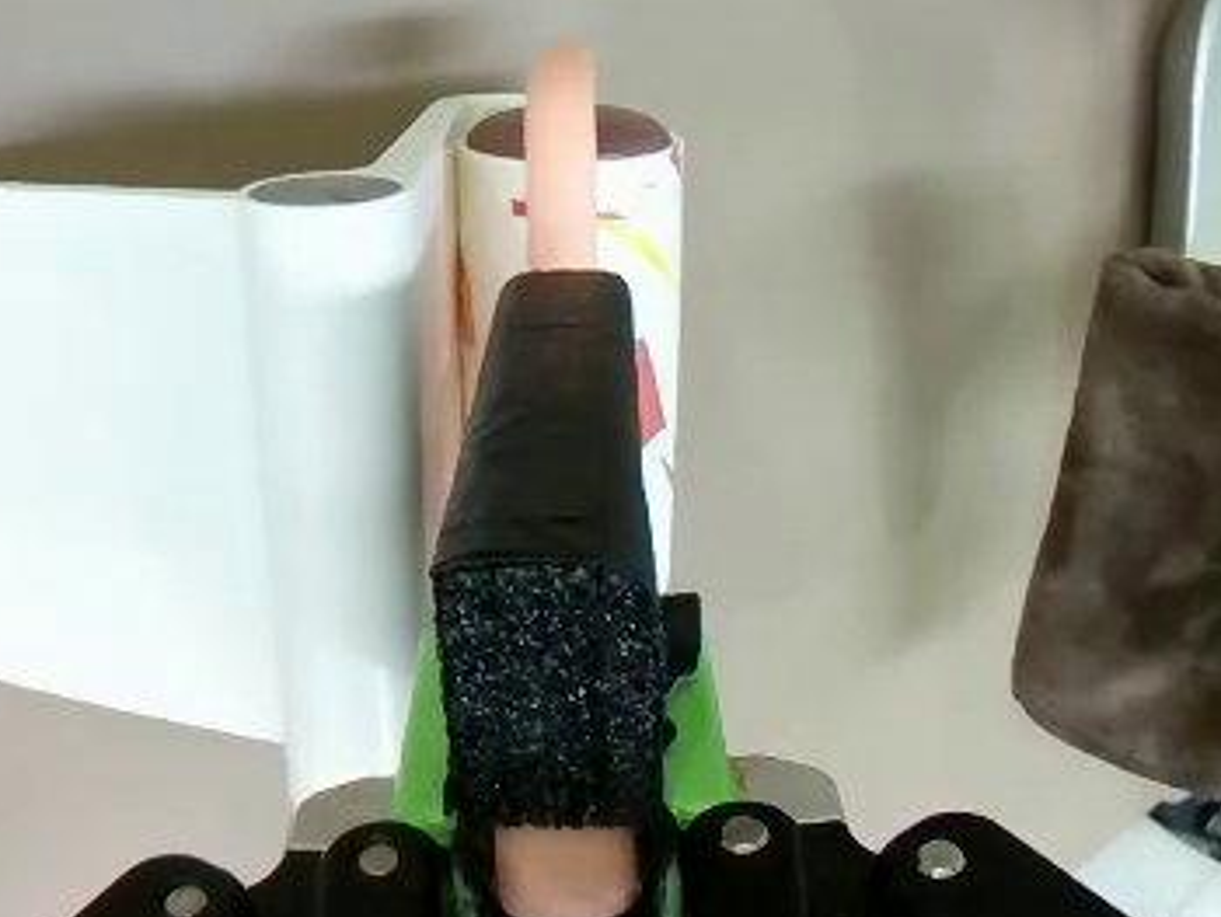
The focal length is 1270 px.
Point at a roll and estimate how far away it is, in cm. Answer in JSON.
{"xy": [333, 238], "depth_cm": 17.5}
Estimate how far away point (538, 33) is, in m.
0.288
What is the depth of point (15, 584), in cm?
23.0
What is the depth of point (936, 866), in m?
0.092
